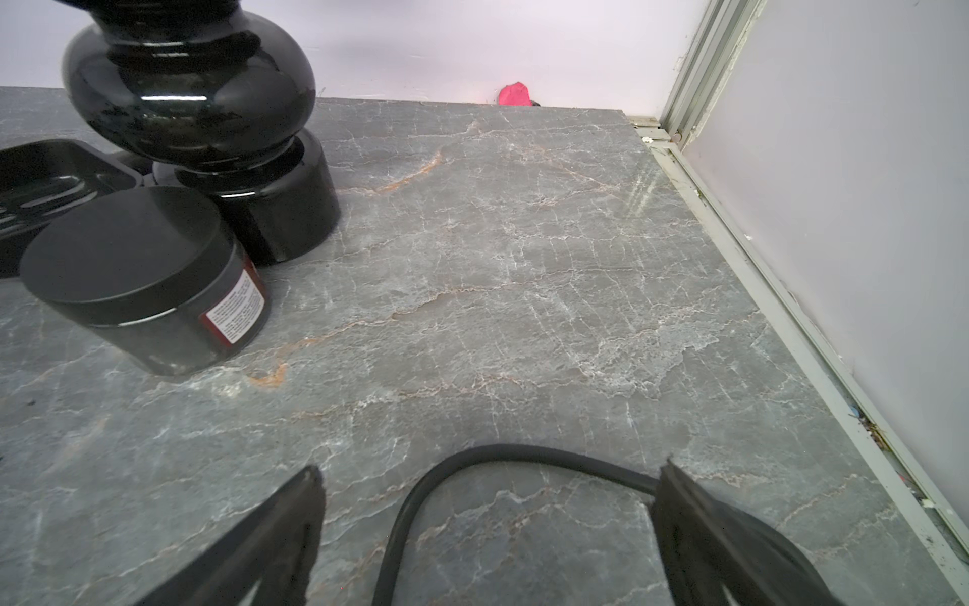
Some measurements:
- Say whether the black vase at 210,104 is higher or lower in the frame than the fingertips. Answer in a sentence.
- In the frame, the black vase at 210,104 appears higher than the fingertips.
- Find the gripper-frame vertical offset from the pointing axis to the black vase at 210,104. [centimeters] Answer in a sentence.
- The TCP, moving up or down in the gripper's frame to center on the black vase at 210,104, needs to go 9.2 centimeters up.
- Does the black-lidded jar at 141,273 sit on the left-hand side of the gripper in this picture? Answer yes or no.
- yes
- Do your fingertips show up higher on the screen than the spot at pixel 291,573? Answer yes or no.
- Yes.
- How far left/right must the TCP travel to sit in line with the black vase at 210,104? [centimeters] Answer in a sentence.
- The off-center distance of the black vase at 210,104 from the gripper centerline is 12.6 centimeters to the left.
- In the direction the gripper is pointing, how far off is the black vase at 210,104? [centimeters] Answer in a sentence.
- The approach-axis offset between the TCP and the black vase at 210,104 is 10.9 centimeters.
